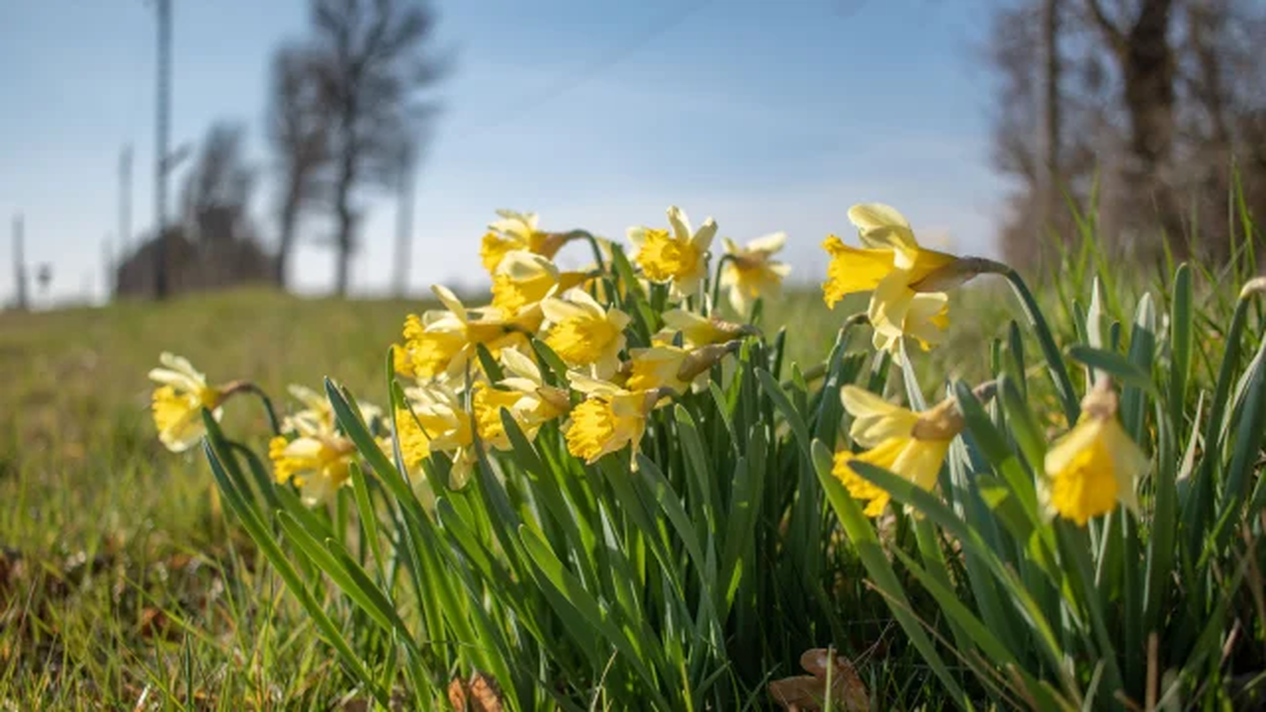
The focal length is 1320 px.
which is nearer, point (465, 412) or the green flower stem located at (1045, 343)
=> The green flower stem located at (1045, 343).
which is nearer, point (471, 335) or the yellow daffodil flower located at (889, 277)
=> The yellow daffodil flower located at (889, 277).
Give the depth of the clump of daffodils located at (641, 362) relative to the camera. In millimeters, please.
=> Approx. 533 mm.
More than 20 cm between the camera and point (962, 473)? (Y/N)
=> Y.
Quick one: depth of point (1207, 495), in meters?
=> Approx. 0.490 m.
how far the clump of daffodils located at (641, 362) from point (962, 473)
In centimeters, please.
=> Approx. 13.3 cm.
